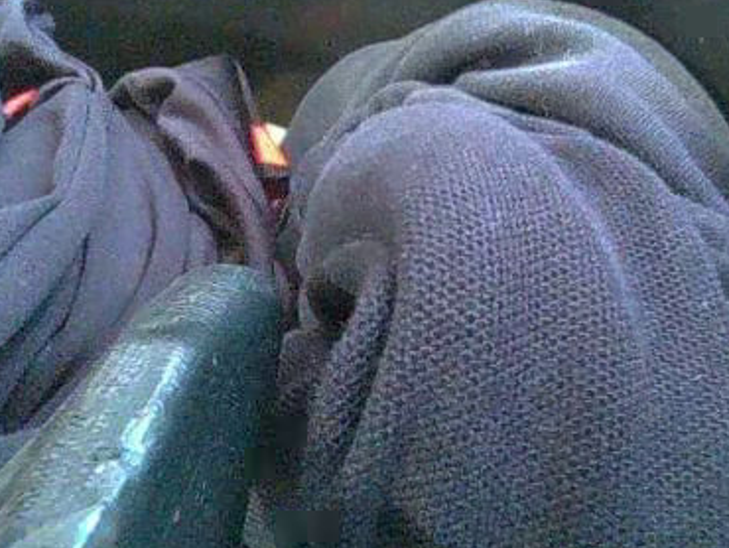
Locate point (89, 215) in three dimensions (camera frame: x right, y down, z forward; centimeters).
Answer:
(-6.4, -1.4, 19.7)

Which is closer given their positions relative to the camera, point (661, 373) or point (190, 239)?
point (661, 373)

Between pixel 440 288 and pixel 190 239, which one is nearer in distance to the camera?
pixel 440 288

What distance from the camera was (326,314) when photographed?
0.096 meters

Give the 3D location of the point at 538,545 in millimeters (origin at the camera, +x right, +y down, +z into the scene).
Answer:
(15, 24, 69)

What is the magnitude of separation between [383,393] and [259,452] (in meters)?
0.022

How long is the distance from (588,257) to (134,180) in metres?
0.167

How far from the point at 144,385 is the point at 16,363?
0.385 feet

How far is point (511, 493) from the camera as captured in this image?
2.78 inches

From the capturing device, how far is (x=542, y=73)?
12.0 centimetres

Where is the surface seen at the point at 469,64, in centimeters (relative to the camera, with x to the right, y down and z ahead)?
(1.8, -3.7, 13.8)

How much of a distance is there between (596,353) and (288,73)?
20.8cm

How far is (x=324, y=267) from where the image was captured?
0.317ft

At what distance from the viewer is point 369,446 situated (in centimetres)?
7.5

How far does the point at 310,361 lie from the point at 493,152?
3.1 centimetres

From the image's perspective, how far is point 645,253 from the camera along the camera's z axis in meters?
0.085

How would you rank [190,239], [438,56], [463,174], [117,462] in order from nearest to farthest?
[117,462] → [463,174] → [438,56] → [190,239]

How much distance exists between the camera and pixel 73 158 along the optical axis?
7.98 inches

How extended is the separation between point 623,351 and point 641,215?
21 mm

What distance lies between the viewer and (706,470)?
72 millimetres

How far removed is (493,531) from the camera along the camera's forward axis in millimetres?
70

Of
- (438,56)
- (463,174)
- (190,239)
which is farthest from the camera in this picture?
(190,239)

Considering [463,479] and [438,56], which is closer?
[463,479]
